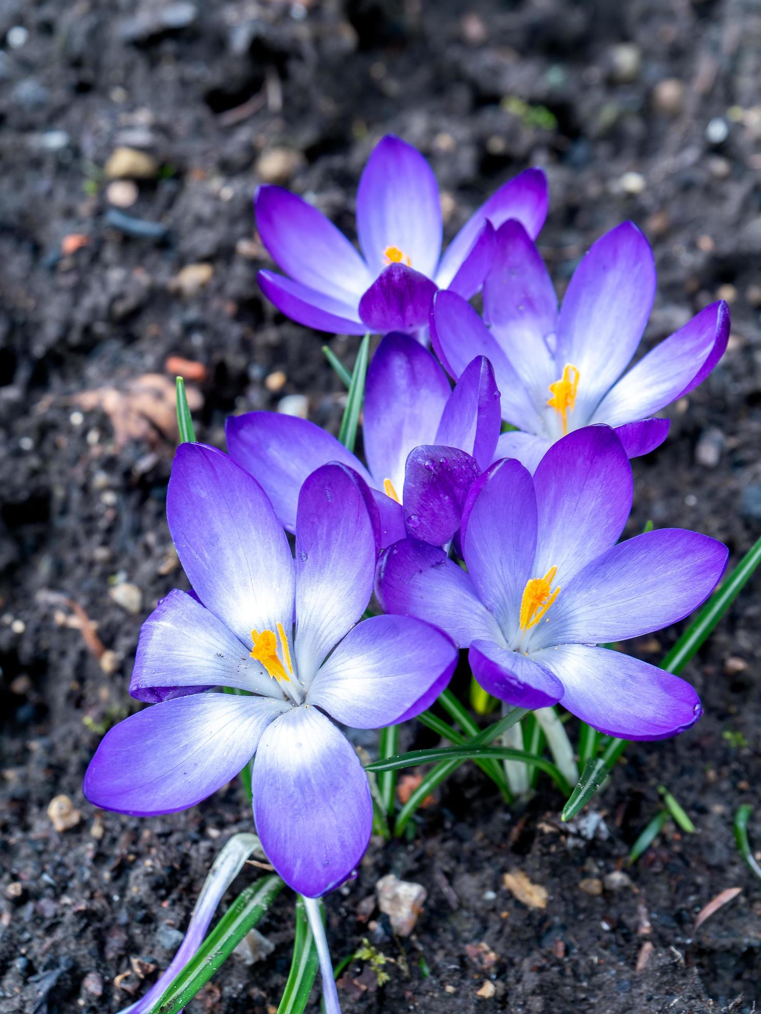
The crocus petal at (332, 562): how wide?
That'd be about 1.2cm.

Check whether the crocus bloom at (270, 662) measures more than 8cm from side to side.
no

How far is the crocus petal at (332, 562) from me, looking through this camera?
Roughly 21.2cm from the viewpoint.

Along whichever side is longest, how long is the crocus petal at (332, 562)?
Maybe 3.3cm.

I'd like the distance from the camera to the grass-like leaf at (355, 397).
Estimated at 25.4cm.

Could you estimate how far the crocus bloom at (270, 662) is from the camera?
21.3cm from the camera.

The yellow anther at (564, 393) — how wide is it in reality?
Best guess: 0.4cm.

